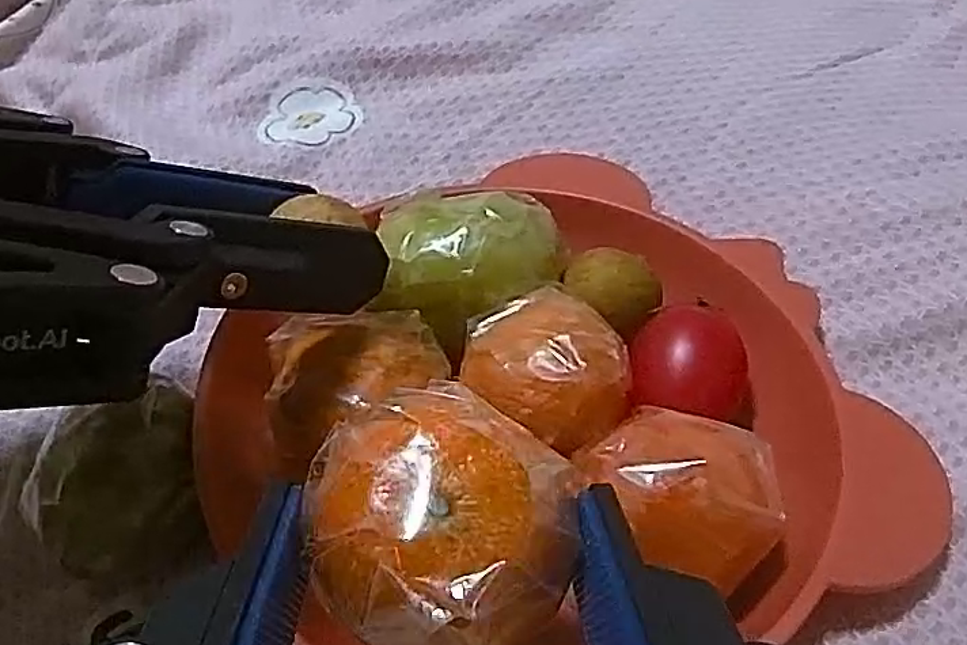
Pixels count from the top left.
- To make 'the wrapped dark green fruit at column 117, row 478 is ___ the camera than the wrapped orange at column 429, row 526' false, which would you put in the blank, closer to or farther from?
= closer to
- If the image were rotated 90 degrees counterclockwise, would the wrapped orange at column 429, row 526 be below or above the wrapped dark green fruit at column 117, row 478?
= above
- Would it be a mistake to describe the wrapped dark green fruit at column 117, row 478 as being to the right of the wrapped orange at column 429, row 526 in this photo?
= yes
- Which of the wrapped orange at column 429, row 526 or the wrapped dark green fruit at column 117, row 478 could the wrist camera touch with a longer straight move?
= the wrapped dark green fruit
